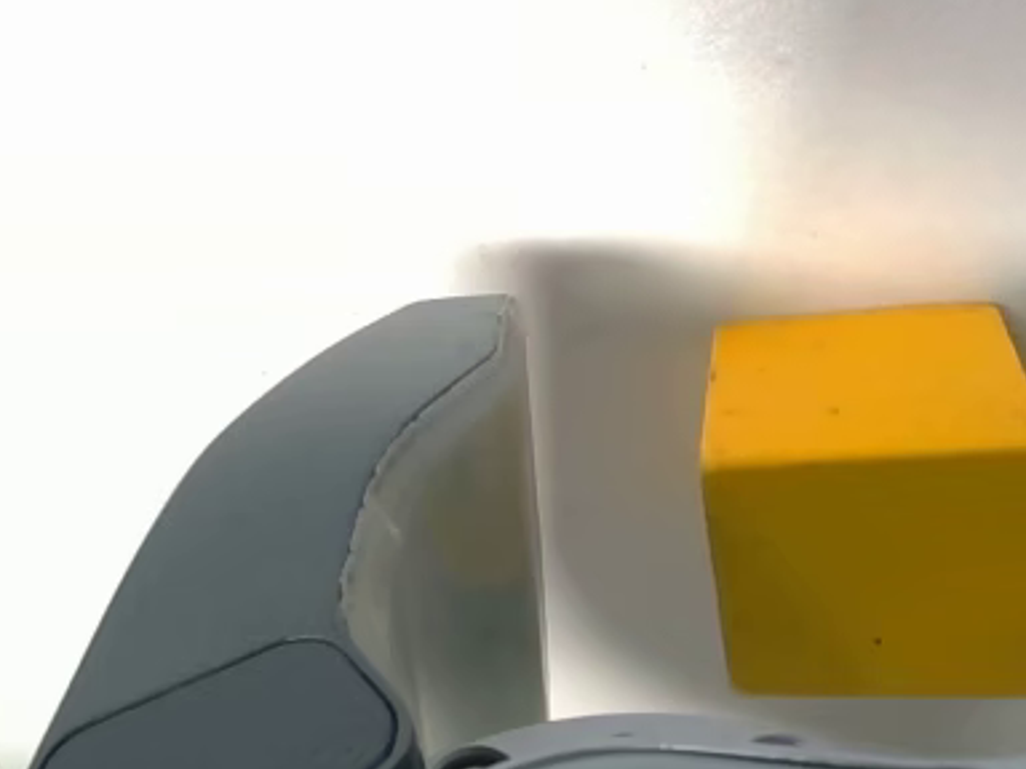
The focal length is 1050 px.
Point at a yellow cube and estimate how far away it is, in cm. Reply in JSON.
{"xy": [877, 447], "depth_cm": 12.2}
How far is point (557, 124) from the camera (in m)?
0.153
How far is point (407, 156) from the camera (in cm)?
16.0
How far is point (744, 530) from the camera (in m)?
0.128
